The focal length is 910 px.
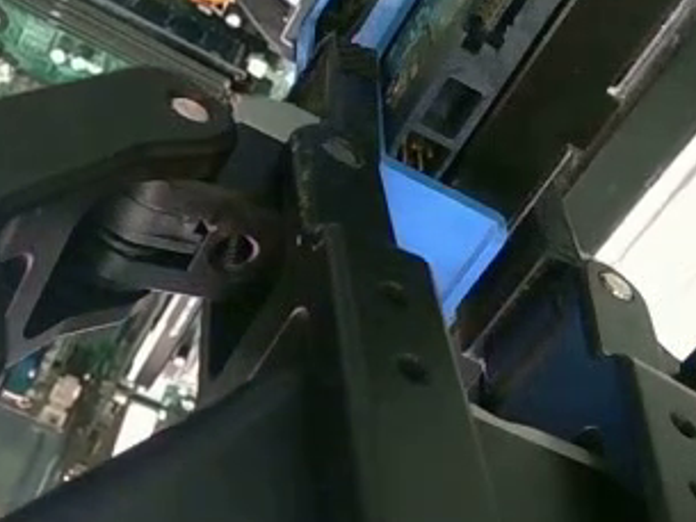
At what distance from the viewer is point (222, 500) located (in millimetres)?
70

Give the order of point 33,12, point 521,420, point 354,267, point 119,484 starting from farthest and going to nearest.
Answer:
point 33,12
point 521,420
point 354,267
point 119,484

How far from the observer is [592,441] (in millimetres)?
102

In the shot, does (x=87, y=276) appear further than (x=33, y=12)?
No

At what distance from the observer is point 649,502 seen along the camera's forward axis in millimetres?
82

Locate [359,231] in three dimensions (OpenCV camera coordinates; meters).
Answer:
(0.001, -0.003, 0.096)

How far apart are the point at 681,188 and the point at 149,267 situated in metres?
0.376

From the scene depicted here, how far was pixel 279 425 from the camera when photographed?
79 millimetres

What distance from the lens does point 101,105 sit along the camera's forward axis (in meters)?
0.099

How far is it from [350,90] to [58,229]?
5.4 cm

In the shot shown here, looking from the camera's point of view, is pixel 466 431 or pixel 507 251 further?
pixel 507 251

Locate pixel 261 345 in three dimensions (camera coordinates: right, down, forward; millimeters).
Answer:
(-9, 9, 100)

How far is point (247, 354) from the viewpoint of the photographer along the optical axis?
0.336 feet

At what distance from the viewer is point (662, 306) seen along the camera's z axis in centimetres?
47.0

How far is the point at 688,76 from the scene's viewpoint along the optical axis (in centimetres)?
21.5

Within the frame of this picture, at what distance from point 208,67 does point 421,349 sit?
30.9 centimetres

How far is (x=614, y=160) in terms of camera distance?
228 millimetres

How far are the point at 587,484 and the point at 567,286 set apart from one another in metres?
0.042

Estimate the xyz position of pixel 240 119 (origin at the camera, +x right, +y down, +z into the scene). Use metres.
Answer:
(-0.014, -0.018, 0.116)

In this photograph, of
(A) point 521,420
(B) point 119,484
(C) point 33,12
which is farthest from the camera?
(C) point 33,12

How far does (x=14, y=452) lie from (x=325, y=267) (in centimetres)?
38.4
